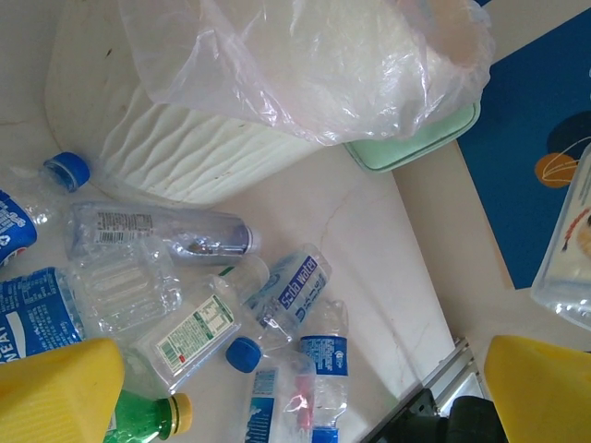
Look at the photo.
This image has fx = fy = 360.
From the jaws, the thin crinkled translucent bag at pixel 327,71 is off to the right as seen in the photo.
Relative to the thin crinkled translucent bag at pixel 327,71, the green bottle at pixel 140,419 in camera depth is farther.
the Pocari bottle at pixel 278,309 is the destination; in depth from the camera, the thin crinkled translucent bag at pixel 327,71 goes farther
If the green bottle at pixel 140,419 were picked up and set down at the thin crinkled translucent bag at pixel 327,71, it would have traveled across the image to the right.
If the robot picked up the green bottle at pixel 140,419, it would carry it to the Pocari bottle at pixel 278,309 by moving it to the right in the frame.
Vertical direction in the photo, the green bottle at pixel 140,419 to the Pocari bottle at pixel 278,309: up.
